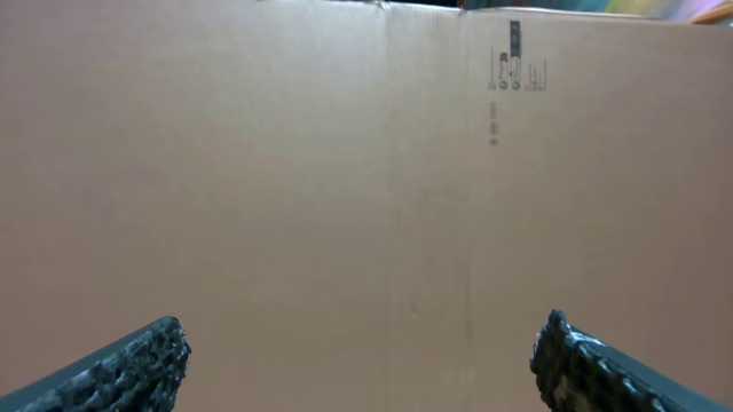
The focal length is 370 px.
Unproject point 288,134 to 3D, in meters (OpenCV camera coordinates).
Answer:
(-0.129, -0.117, 0.602)

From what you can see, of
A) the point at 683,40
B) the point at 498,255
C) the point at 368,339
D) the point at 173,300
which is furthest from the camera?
the point at 683,40

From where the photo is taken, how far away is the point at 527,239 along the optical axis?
2.215 ft

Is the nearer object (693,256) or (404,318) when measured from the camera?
(404,318)

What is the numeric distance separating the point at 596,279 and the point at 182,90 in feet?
2.62

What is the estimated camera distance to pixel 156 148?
22.33 inches

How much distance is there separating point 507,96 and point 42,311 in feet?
2.69

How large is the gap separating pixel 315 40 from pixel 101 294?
516 millimetres

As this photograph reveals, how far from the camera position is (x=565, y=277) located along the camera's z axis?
2.258ft

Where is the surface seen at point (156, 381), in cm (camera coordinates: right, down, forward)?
(-4.8, 4.0, 8.3)

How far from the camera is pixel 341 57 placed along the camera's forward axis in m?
0.62

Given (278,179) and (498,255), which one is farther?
(498,255)

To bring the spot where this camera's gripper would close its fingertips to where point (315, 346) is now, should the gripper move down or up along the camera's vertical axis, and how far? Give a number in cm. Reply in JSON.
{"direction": "down", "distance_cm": 19.5}

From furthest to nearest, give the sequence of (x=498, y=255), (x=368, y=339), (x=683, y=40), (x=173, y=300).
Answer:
(x=683, y=40)
(x=498, y=255)
(x=368, y=339)
(x=173, y=300)

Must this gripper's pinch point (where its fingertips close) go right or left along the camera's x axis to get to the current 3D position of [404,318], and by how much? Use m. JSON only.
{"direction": "right", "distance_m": 0.064}

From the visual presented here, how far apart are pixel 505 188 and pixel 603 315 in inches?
12.36

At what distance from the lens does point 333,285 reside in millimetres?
614

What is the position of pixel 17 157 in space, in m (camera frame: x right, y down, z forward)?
(-0.507, -0.071, 0.533)

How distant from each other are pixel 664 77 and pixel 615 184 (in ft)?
0.79

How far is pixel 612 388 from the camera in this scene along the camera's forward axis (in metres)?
0.07

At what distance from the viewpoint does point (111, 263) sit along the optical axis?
1.817 ft

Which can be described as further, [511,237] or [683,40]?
[683,40]

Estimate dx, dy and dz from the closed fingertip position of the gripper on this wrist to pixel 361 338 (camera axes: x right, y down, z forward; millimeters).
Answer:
(-10, 186, 525)

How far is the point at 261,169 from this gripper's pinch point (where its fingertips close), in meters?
0.54

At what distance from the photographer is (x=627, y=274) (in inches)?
27.95

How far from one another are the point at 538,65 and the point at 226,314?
0.69 m

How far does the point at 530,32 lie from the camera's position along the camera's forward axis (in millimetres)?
679
